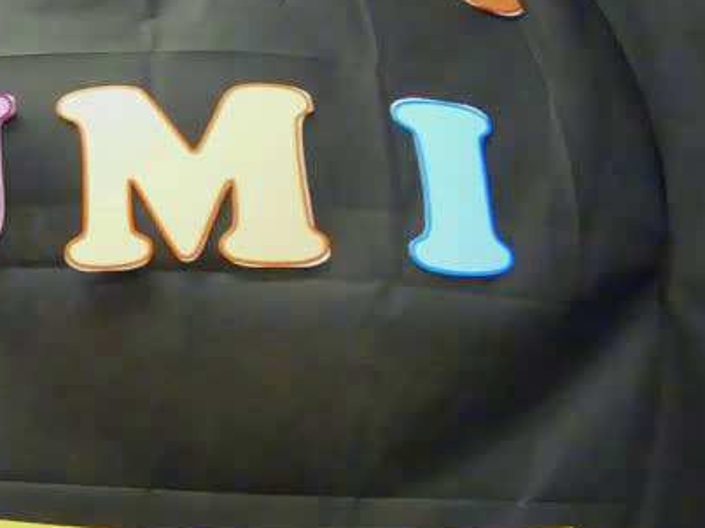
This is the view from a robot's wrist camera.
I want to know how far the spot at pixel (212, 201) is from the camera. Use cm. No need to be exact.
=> 79 centimeters.
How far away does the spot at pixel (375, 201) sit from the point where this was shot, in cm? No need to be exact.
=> 85 centimeters.
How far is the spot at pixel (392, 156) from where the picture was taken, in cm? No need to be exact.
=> 87 centimeters.
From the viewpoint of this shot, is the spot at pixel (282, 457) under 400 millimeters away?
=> No.
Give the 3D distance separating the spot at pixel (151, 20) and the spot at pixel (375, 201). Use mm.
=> 450 millimeters.
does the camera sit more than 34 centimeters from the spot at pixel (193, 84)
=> Yes.
